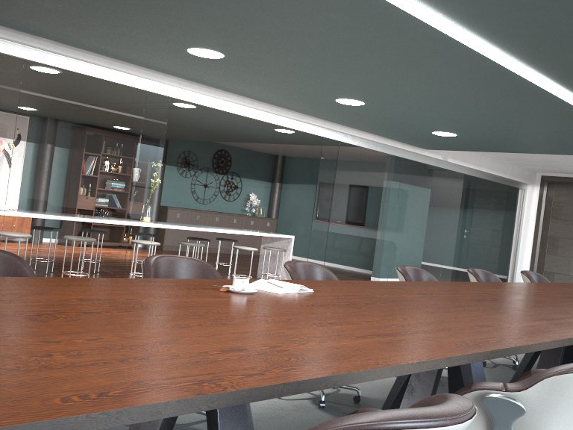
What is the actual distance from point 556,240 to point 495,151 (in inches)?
150

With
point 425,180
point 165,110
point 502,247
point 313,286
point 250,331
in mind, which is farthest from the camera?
point 502,247

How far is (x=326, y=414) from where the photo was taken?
3.57m

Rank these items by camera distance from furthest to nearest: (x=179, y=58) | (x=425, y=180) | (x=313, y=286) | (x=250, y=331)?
1. (x=425, y=180)
2. (x=179, y=58)
3. (x=313, y=286)
4. (x=250, y=331)

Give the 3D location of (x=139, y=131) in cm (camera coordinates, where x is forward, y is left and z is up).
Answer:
(540, 119, 68)

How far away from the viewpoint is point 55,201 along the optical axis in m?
4.94

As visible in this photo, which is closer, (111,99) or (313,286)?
(313,286)

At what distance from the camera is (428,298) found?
3.39 metres

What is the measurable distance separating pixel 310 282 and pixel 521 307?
44.6 inches

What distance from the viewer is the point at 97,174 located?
16.9ft

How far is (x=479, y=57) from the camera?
142 inches

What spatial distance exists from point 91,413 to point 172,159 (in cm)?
1200

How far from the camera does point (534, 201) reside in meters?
10.9

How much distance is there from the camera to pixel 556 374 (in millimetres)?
1797

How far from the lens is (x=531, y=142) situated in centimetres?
658

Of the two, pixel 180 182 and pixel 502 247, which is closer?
pixel 502 247

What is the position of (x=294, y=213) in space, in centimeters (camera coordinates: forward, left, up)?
(1454, -17, 3)

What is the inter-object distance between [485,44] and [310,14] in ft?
2.96

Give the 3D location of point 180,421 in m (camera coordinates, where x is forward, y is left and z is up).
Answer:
(3.18, 0.50, -0.98)

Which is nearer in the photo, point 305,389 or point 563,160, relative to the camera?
point 305,389

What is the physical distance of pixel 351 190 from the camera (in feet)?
24.6

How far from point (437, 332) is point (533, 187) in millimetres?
9284

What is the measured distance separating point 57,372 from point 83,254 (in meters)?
4.05
